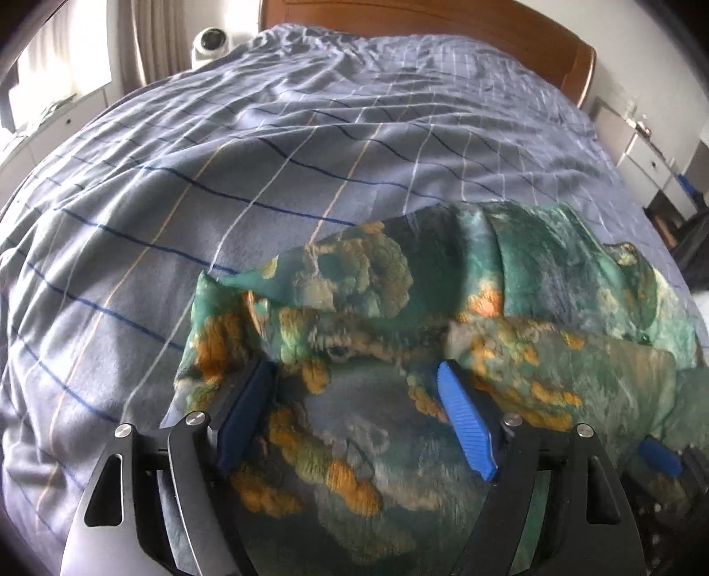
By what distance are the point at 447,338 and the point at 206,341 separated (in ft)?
0.36

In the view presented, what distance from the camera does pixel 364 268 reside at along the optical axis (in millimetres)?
129

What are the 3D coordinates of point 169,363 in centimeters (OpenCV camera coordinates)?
(-8.5, 3.1, 10.4)

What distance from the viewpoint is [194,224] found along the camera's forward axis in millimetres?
146

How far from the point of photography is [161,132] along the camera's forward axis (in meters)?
0.24

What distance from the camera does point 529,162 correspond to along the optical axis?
0.978 ft

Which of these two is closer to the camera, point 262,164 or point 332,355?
point 332,355

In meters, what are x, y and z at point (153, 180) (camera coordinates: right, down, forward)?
(-0.129, -0.074, 0.132)

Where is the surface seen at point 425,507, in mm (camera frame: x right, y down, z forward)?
(28, 81, 80)

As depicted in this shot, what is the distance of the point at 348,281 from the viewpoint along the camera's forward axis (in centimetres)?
12.6

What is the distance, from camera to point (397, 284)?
0.13 m

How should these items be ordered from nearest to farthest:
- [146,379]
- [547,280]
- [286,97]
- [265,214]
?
1. [146,379]
2. [547,280]
3. [265,214]
4. [286,97]

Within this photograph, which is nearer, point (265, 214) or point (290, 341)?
point (290, 341)

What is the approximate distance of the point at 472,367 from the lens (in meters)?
0.11

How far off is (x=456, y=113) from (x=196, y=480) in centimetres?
50.9

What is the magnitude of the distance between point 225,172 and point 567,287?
23.1 cm

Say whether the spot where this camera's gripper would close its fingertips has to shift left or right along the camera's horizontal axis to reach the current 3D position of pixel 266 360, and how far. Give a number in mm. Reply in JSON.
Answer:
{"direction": "left", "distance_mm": 37}

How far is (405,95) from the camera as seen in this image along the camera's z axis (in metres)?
0.38

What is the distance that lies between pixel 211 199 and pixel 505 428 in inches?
7.61

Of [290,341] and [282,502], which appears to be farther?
[290,341]

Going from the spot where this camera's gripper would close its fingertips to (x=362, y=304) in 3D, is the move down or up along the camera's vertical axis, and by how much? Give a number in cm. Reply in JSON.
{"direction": "up", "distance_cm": 3.1}

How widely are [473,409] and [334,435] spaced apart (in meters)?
0.05

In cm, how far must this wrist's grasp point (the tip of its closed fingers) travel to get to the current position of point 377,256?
5.5

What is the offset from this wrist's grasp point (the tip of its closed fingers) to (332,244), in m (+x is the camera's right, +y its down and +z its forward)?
(-0.010, -0.059, 0.001)

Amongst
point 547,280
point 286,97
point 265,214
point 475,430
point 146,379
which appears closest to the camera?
point 475,430

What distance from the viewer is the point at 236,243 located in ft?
0.48

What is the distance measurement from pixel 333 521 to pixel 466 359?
0.09 metres
